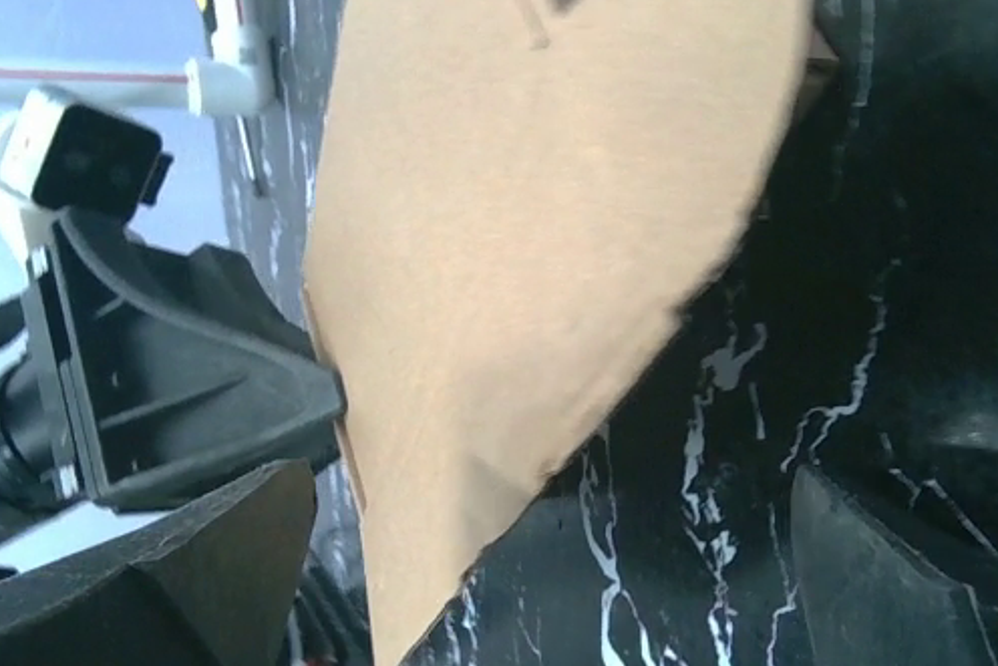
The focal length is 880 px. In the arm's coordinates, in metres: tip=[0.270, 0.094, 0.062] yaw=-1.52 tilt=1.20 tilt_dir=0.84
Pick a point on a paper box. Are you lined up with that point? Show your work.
Paper box: at (574, 27)
Going straight down, the gripper lands at: (548, 479)
Offset right in the picture ≈ 0.008 m
Offset up in the picture ≈ 0.073 m
Picture right, in the arm's axes = (cos(yaw), sin(yaw)) = (cos(-1.52), sin(-1.52)) = (0.051, -0.999)
Picture up, in the arm's axes = (-sin(yaw), cos(yaw)) = (0.999, 0.051)
Move = offset right · picture right + offset up · picture up = 0.008 · (0.051, -0.999) + 0.073 · (0.999, 0.051) = (0.073, -0.004) m
Target = tip + move = (0.270, 0.094) + (0.073, -0.004) = (0.343, 0.090) m
Length of the move = √(0.073² + (-0.004)²) = 0.073 m
Lined up (within 0.02 m)? 0.073 ≥ 0.02, so no
